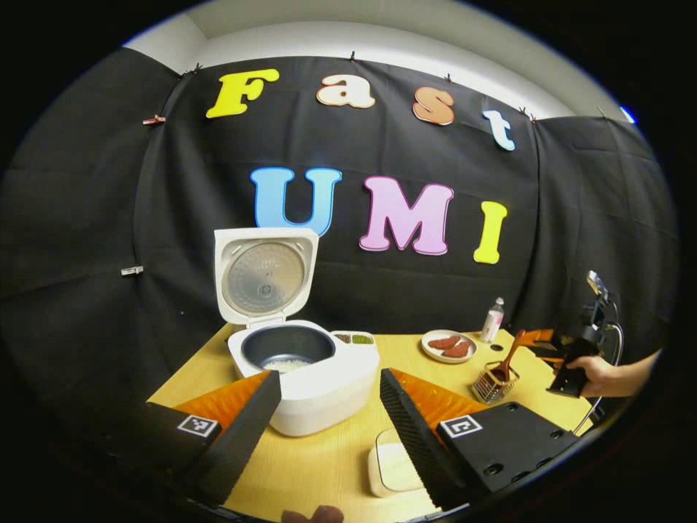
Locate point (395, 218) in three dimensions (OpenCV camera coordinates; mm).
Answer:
(173, -179, 827)

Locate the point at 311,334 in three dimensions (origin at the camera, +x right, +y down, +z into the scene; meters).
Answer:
(-0.090, 0.210, 0.557)

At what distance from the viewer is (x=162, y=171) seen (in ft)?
2.134

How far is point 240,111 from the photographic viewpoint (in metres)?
0.668

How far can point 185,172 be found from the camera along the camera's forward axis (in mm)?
678

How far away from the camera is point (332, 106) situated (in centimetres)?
72.1

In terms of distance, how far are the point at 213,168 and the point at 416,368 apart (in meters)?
1.043

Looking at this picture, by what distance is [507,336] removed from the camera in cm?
80.2

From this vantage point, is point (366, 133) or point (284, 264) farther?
point (366, 133)

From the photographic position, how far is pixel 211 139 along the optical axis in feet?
2.205

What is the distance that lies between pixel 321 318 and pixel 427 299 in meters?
0.430

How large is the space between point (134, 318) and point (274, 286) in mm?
705

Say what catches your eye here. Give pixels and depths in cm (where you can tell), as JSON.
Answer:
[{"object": "white rice cooker", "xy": [313, 386], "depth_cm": 30.6}, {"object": "holder", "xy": [490, 386], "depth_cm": 40.8}, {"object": "white rice tray", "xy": [390, 468]}, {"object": "dark inner pot", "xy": [287, 356], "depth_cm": 56.4}]

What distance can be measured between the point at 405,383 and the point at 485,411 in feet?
0.195

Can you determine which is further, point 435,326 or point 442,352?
point 435,326

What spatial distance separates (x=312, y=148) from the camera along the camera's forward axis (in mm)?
747

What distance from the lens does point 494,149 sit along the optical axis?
0.810m
